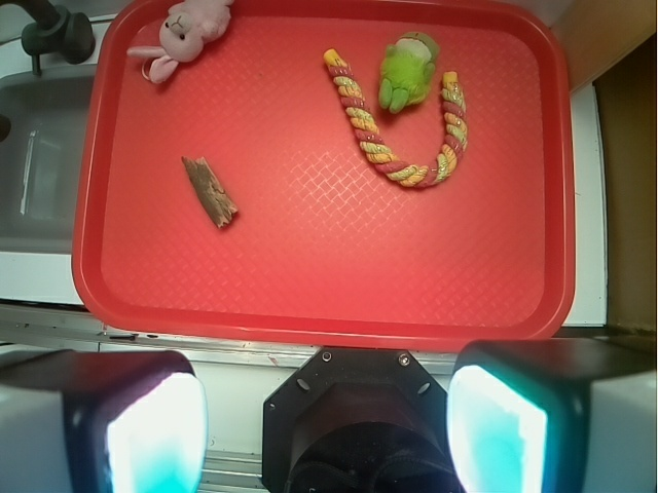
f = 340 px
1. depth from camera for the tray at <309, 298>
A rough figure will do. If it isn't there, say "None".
280 mm
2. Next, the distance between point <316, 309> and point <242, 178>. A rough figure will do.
127 mm
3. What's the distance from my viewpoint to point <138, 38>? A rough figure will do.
298 mm
